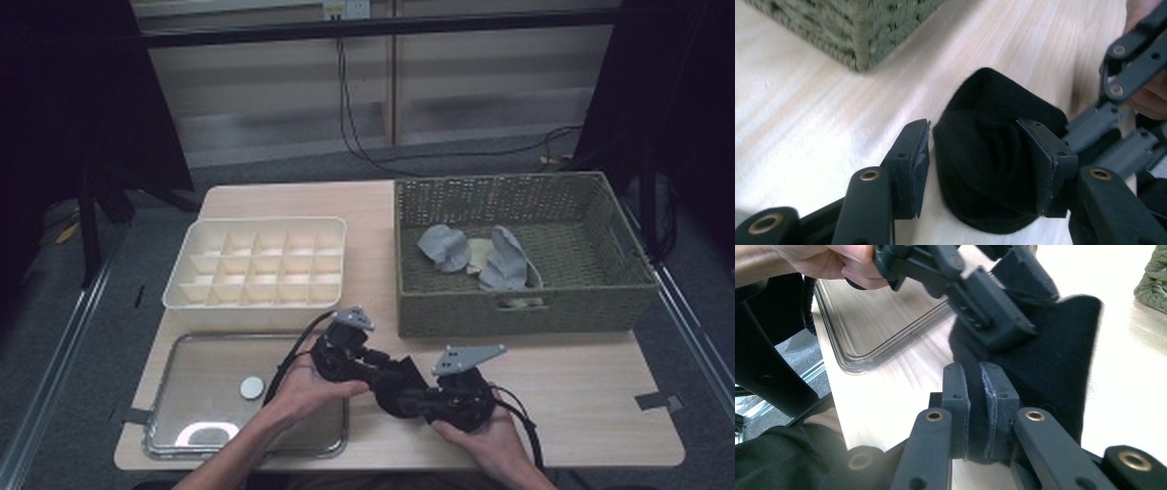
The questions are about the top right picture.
Relative to the camera, the black sock @ (993, 168) sits at a depth of three inches.
Out of point (1029, 149) and point (858, 83), closest to the camera is point (1029, 149).
In this image, the depth of point (825, 170) is roughly four inches.
The z-distance from the camera to point (924, 211) is four inches.
From the camera's viewpoint, the farther of point (931, 58) and point (866, 178) is point (931, 58).
From the black sock @ (993, 168) to point (924, 211) it is two inches.
Point (1029, 149) and point (900, 124) are three inches apart.
